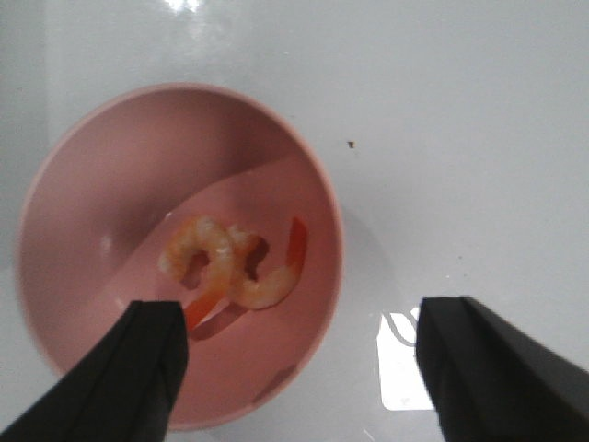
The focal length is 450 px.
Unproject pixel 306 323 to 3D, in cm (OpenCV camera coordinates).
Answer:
(0.6, 4.7, 18.7)

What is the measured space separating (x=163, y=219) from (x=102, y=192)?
0.033 meters

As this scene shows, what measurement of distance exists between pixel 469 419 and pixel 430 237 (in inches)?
6.09

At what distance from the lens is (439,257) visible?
0.228 m

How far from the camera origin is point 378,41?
0.235 metres

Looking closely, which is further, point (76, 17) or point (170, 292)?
point (76, 17)

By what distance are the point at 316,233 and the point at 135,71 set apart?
0.136 m

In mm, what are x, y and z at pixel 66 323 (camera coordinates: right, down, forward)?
(-97, 49, 196)

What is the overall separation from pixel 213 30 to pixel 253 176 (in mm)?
85

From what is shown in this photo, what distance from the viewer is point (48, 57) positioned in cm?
25.3

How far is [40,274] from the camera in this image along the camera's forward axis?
193mm

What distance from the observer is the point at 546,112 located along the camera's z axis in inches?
8.88

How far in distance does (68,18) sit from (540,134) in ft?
0.843

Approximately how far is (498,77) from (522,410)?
193 mm

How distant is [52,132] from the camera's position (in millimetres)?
251

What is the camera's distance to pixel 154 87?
0.183 meters

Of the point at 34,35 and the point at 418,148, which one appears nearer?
the point at 418,148

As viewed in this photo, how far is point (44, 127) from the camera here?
252mm

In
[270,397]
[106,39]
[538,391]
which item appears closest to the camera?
[538,391]

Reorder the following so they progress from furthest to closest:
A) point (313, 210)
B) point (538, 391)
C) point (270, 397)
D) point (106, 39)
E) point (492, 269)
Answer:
point (106, 39) → point (492, 269) → point (313, 210) → point (270, 397) → point (538, 391)

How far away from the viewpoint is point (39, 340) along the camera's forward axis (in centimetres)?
18.4

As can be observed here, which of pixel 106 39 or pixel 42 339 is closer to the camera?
pixel 42 339

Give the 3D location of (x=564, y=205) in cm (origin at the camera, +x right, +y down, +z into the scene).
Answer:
(13.3, -0.2, 22.3)
